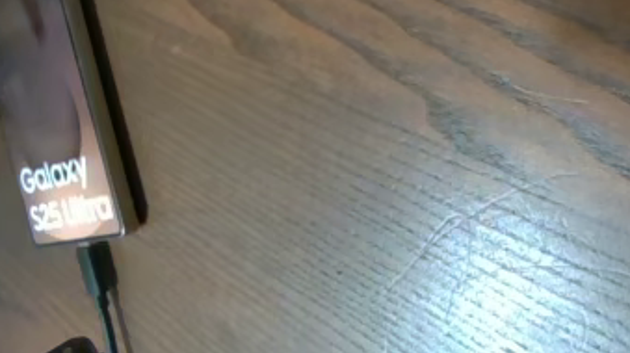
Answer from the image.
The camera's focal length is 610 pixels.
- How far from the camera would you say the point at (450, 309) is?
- Approximately 18.8 centimetres.
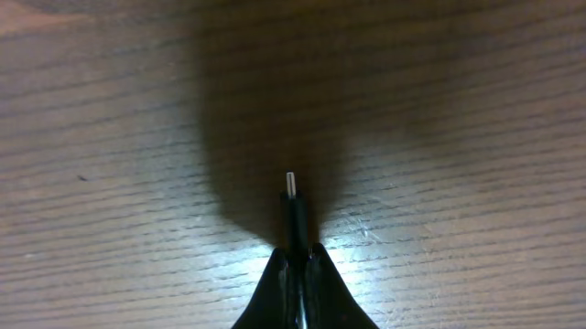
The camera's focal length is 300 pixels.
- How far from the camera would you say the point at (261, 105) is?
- Approximately 8.4 centimetres.
